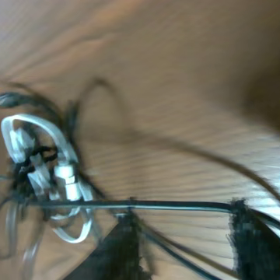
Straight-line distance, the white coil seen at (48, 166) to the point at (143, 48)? 0.169 m
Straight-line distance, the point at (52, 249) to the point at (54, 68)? 0.224 m
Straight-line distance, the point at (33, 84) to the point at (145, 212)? 0.189 m
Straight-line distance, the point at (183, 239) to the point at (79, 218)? 0.133 m
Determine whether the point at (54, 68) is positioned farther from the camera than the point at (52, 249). No
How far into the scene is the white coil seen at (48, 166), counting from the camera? 0.279 m
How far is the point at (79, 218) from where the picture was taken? 0.274 m
